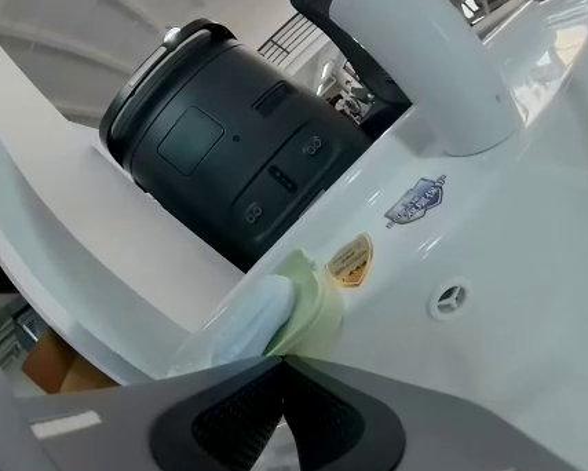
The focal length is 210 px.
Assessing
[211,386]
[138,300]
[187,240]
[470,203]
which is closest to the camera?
[211,386]

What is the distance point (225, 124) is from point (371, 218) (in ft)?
1.597

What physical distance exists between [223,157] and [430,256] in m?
0.510

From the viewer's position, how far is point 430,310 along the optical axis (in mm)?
93

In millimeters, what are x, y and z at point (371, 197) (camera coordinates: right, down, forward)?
(58, -29, 152)

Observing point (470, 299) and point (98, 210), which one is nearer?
point (470, 299)

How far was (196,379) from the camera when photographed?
6.8 centimetres

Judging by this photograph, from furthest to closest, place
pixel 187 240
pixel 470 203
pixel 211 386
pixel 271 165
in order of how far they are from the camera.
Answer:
pixel 271 165 → pixel 187 240 → pixel 470 203 → pixel 211 386

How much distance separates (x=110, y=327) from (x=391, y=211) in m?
0.447

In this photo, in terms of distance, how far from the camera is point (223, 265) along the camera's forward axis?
471 mm

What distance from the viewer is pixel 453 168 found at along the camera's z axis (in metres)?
0.104

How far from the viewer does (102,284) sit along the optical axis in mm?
244

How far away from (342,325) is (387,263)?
0.140ft

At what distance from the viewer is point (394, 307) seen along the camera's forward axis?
0.098 m

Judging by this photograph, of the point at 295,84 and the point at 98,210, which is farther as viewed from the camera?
the point at 295,84

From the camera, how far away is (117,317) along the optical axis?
263mm

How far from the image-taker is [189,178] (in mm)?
492

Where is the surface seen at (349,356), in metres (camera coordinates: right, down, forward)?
(0.033, 0.071, 0.110)

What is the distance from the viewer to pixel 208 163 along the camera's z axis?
0.490 m

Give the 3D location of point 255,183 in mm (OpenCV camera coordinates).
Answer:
(-96, -130, 512)

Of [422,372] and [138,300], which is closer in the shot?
[422,372]

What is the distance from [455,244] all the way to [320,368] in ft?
0.290

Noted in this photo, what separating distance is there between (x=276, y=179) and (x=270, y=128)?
131 mm
